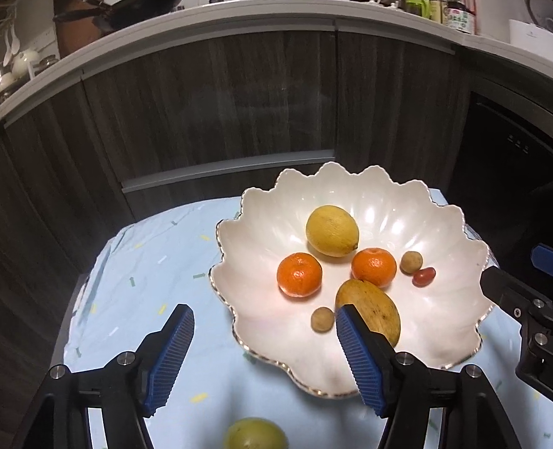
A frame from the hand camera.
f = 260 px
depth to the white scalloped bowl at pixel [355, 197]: 328 millimeters.
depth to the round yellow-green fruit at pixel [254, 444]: 122 millimeters.
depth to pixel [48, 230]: 634 millimeters.
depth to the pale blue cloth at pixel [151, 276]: 286 millimeters.
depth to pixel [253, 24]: 410 millimeters.
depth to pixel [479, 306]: 168 millimeters.
